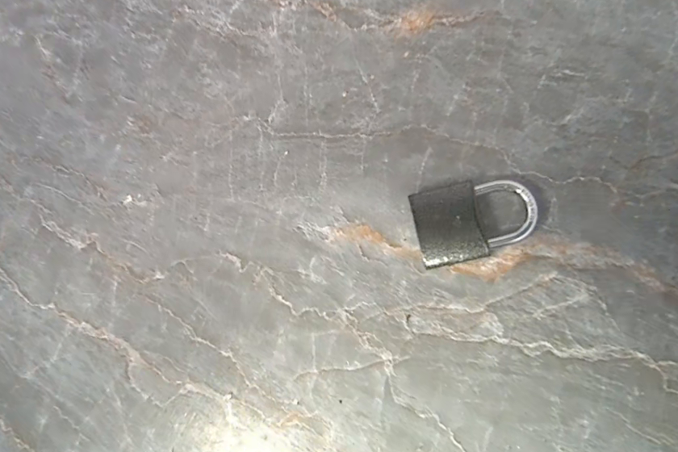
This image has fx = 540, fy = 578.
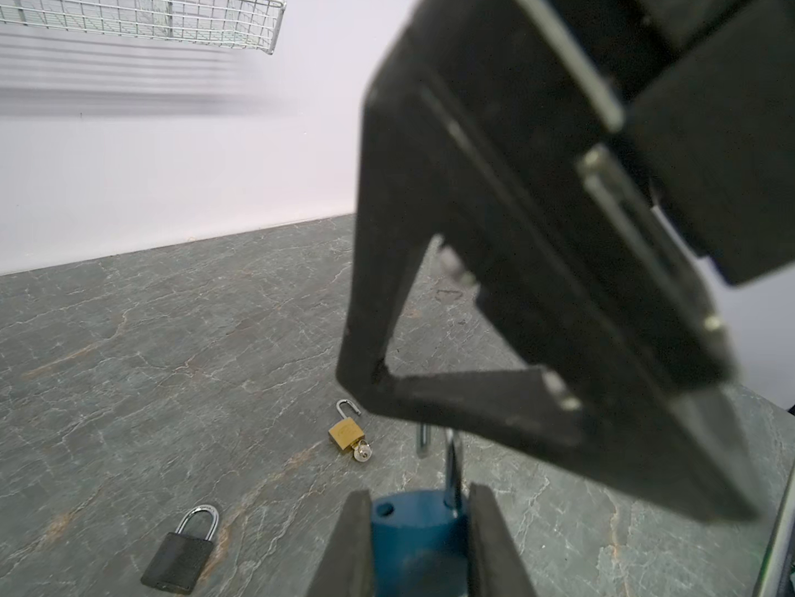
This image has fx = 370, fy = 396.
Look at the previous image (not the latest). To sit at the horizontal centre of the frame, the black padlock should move left.
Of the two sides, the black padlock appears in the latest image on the left.
